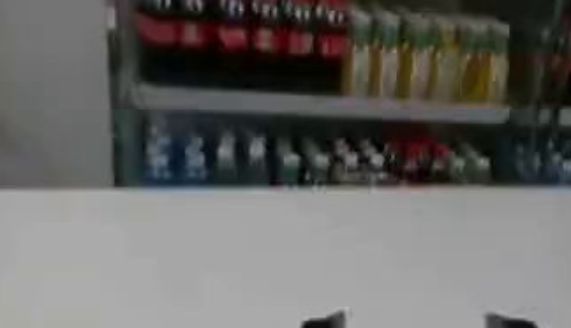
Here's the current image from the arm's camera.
camera depth of the spot at (452, 89) (m): 1.4
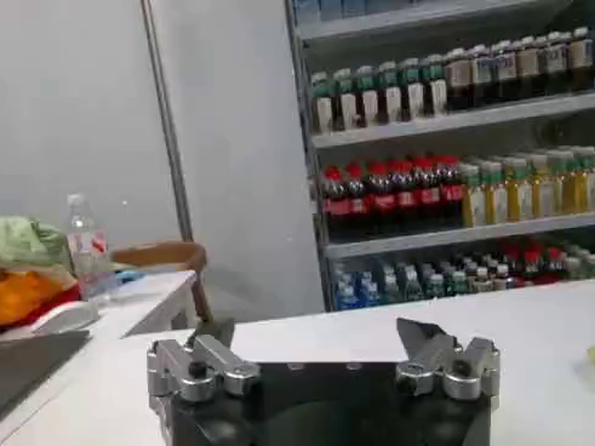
camera depth of the spot at (17, 199) (m): 2.0
